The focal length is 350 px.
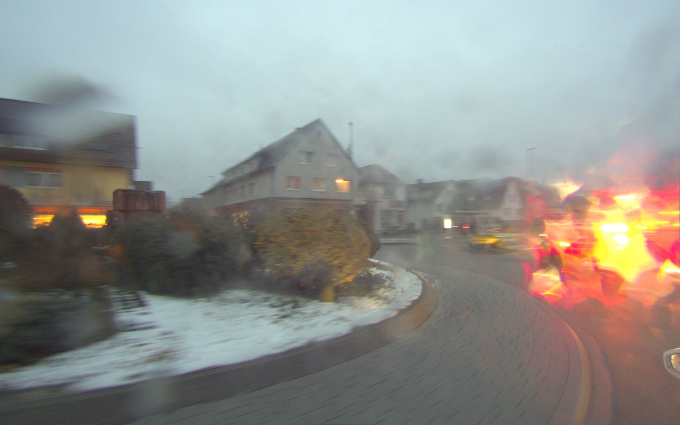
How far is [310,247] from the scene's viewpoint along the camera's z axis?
18.6 feet

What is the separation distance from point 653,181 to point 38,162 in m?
48.8

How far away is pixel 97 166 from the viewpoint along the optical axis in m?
28.8

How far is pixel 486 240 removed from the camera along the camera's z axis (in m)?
19.4

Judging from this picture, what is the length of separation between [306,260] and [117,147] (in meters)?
31.9

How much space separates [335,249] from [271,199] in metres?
32.6

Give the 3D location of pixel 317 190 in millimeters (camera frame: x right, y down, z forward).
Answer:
(-2812, -2653, 38671)

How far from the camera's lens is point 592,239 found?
9211 mm

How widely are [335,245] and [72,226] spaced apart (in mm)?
4254

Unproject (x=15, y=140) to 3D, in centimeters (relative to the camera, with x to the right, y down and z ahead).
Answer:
(-2500, -551, 2666)

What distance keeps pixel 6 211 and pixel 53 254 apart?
0.83m

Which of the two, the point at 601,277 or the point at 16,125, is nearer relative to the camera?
the point at 601,277

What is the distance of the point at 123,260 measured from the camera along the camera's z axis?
564 cm

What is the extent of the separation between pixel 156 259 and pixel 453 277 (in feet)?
21.9

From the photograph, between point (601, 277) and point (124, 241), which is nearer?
point (124, 241)

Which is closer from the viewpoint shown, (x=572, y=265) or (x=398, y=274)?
(x=398, y=274)

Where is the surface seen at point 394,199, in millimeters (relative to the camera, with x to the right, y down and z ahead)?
(6797, -1905, 45735)

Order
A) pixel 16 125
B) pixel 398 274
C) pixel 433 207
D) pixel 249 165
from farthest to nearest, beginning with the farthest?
pixel 433 207 > pixel 249 165 > pixel 16 125 > pixel 398 274

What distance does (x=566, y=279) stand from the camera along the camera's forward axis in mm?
9363

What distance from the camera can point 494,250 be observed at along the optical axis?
19.3 metres

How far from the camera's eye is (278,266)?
237 inches

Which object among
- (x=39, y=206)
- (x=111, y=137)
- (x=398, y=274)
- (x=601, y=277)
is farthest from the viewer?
(x=111, y=137)

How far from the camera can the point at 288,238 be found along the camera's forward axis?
5.75 metres
